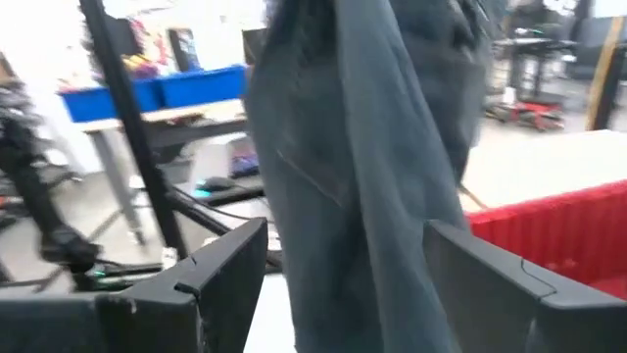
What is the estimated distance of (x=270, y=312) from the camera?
0.657 m

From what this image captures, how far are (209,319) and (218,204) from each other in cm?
105.0

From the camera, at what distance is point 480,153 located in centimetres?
114.1

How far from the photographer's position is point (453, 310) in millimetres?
87

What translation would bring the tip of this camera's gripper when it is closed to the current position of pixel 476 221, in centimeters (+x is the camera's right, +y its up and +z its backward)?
(23.6, -4.8, -37.9)

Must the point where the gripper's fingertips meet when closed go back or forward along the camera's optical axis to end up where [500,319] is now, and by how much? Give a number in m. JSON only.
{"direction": "back", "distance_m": 0.041}

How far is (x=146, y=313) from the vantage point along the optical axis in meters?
0.043

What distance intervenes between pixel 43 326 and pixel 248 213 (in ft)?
3.342

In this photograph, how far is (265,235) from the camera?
0.332ft

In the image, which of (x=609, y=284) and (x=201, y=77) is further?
(x=201, y=77)

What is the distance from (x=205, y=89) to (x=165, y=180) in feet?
5.697

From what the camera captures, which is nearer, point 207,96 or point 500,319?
point 500,319

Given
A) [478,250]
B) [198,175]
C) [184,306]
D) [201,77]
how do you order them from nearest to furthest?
[184,306] → [478,250] → [198,175] → [201,77]

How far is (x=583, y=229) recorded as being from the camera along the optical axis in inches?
20.16

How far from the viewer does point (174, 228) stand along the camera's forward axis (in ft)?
2.259

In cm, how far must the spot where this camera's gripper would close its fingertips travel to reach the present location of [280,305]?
62.2

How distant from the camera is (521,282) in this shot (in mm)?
63

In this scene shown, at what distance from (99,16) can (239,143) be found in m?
0.978

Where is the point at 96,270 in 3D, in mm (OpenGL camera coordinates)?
(-547, -227, -771)

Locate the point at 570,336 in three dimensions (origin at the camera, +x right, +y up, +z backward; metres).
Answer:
(0.042, -0.026, -0.052)

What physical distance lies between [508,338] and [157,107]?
2.489 metres

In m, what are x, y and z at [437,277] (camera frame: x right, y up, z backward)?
(0.036, -0.030, -0.095)

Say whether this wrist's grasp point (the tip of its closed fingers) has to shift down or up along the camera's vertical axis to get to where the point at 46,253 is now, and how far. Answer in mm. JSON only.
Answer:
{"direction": "down", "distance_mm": 147}

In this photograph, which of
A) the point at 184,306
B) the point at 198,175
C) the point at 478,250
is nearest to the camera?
the point at 184,306

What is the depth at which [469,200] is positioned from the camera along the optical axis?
0.886 metres

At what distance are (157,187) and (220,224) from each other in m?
0.159
